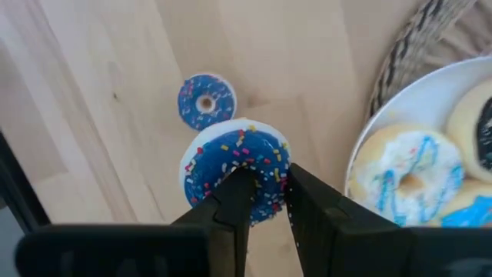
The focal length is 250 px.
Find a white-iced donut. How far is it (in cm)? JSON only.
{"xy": [405, 180], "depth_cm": 17.8}
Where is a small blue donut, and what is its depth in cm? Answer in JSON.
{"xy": [207, 101], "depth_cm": 20.0}
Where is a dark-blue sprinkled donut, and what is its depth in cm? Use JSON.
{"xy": [240, 142], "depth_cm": 9.5}
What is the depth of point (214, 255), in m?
0.041
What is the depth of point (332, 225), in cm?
6.2
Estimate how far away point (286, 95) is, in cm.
21.2
